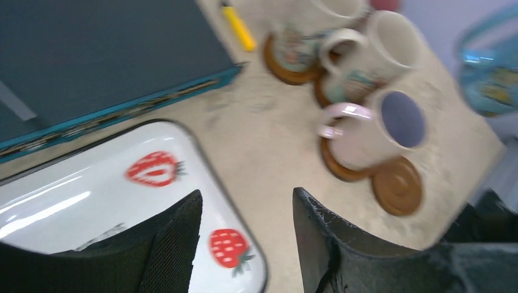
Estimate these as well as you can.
Prompt: To back off from the cream mug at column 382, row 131, should the gripper head left or right in the camera's view?
(1) right (2) left
Response: 2

Prompt: Which half of the picture (left or right) would you mask so that the cream mug disappears?
(1) left (2) right
Response: 2

